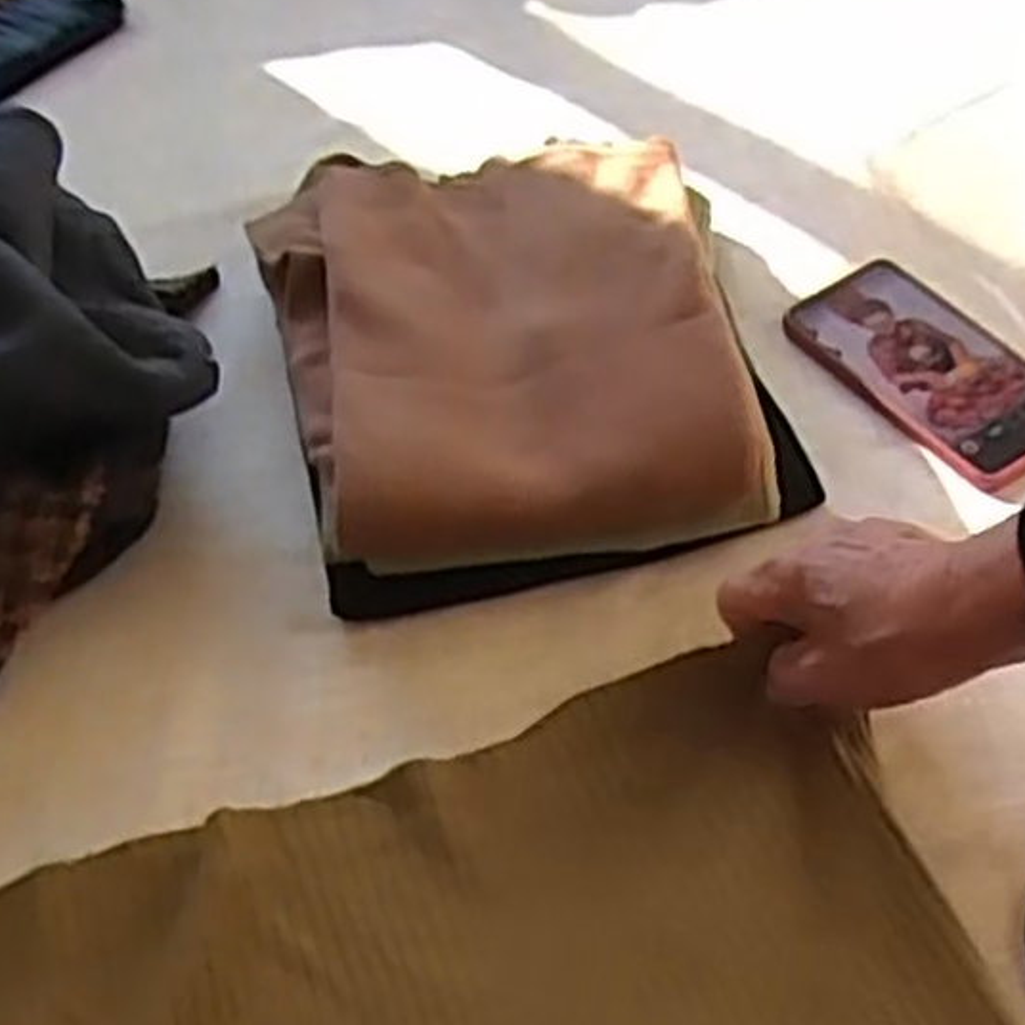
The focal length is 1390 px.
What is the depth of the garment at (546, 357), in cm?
73.8
